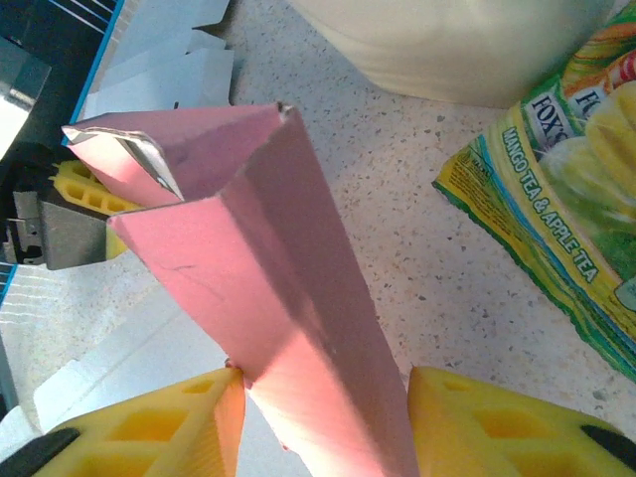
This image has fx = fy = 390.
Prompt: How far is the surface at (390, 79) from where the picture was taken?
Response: 21.0 centimeters

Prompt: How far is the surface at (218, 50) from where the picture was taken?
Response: 33.3 centimeters

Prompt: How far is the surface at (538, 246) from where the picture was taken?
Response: 15.2 centimeters

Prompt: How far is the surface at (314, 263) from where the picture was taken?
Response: 7.1 centimeters

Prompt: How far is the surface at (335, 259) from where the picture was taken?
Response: 7.7 centimeters

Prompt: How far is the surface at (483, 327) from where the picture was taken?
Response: 17.1 centimeters

